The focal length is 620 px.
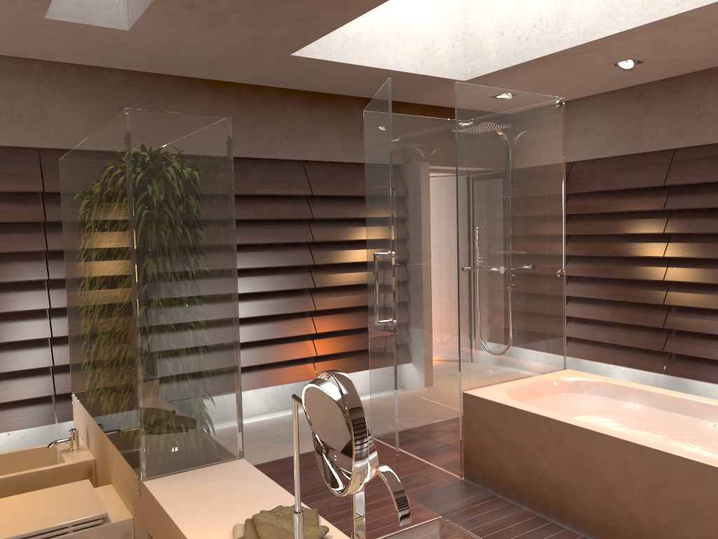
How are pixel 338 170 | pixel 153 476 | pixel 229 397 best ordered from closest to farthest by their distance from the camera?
pixel 153 476
pixel 229 397
pixel 338 170

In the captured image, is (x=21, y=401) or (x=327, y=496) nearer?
(x=327, y=496)

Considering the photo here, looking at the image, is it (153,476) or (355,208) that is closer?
(153,476)

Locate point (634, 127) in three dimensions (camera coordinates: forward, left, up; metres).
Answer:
(5.19, -2.30, 1.19)

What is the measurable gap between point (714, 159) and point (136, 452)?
178 inches

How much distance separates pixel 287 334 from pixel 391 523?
2245 millimetres

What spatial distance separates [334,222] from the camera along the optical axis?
5.28 meters

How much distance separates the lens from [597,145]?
18.1 ft

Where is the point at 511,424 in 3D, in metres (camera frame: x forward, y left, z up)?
(3.17, -0.78, -0.79)

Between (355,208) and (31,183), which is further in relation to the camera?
(355,208)

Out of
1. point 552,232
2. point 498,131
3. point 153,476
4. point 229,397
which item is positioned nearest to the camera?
point 153,476

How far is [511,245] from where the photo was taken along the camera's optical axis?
3.65 meters

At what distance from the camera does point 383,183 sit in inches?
137

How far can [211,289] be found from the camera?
2124 mm

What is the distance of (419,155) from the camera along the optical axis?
437cm

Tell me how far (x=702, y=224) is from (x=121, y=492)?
14.4ft

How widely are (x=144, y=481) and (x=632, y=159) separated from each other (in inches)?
186

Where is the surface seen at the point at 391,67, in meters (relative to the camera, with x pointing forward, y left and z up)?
(4.25, -0.22, 1.38)

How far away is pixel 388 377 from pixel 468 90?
5.44 ft

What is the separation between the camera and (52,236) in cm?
407

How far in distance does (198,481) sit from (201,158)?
106 cm

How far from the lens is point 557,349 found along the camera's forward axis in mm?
3909

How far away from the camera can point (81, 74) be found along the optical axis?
4.16 meters
